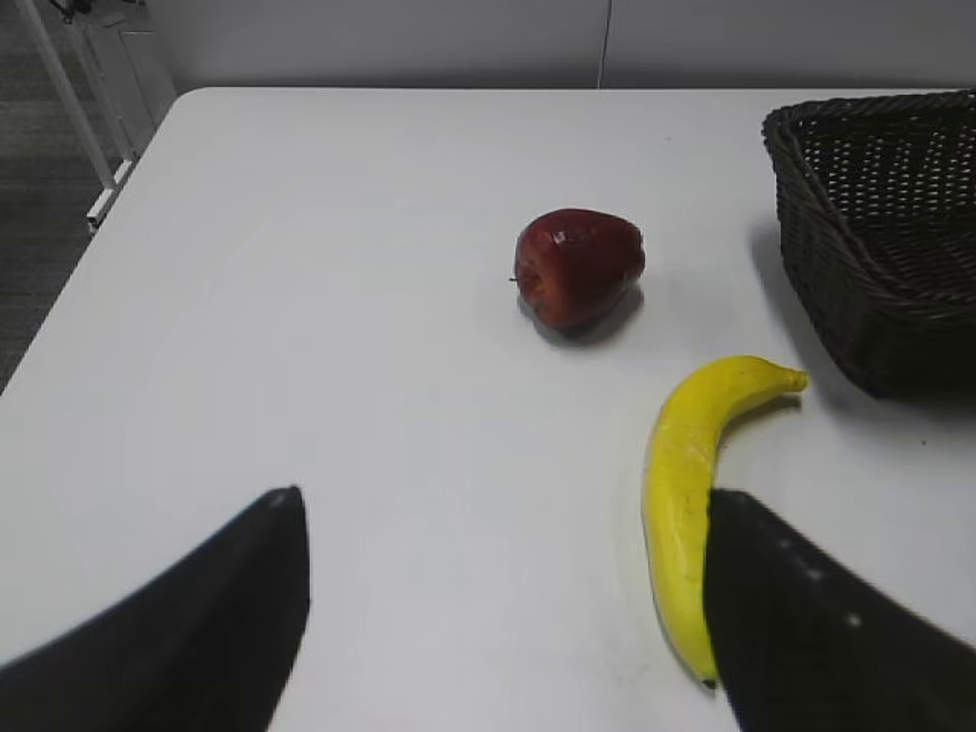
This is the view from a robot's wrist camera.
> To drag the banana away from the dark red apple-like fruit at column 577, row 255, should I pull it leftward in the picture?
no
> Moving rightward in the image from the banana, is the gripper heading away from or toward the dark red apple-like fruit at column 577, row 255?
away from
